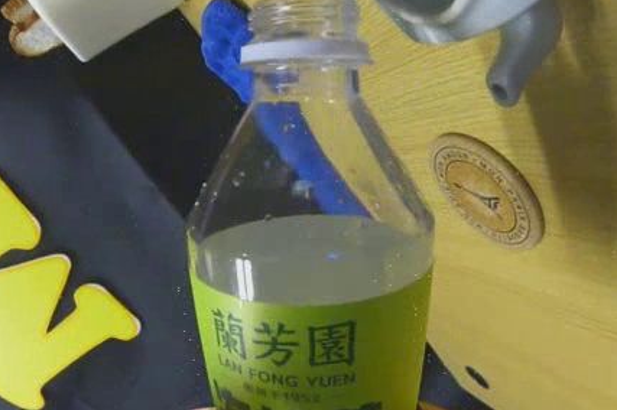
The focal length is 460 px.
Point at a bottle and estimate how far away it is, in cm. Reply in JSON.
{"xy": [307, 220], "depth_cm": 9.3}
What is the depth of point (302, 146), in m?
0.096
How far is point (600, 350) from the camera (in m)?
0.315
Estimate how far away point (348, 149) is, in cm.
9.6
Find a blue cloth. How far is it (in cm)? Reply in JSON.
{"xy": [224, 18], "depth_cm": 38.6}
